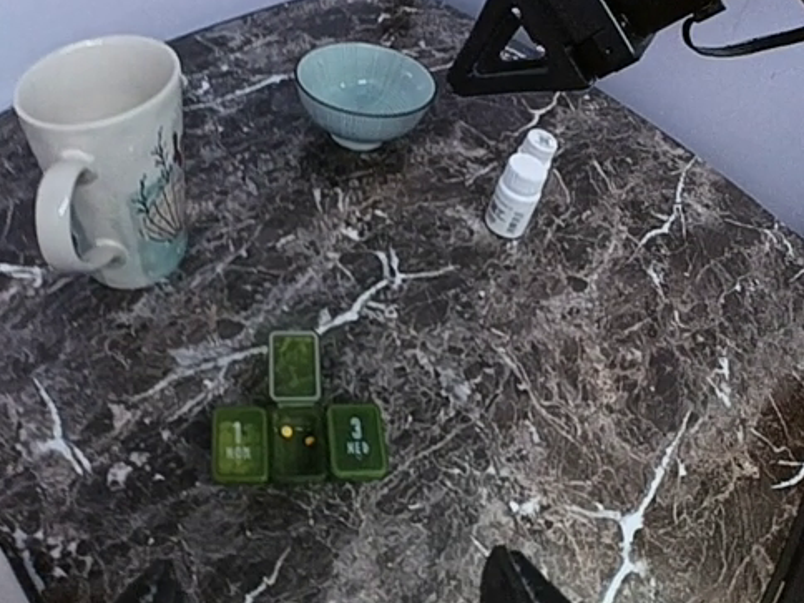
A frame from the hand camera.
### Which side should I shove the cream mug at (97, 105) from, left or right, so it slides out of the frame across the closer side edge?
right

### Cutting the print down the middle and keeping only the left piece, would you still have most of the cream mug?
yes

